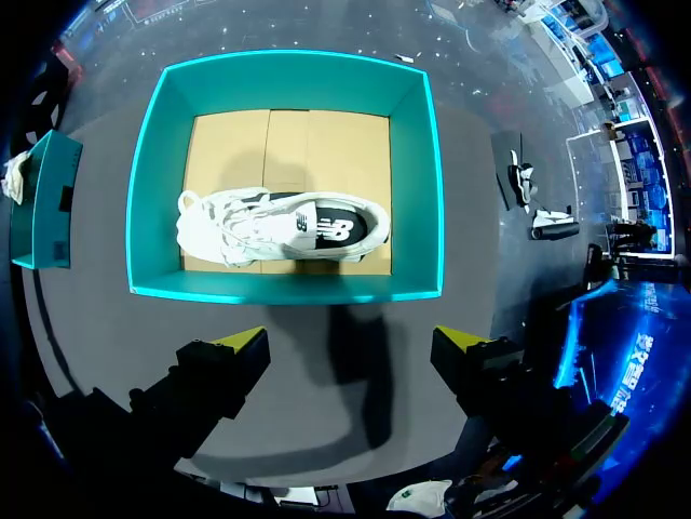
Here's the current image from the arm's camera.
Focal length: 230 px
breadth of the shoe seen at <235, 227> ... 7 cm
depth at the shoe seen at <235, 227> ... 25 cm
the teal shoebox seen at <274, 80> depth from viewpoint ... 25 cm
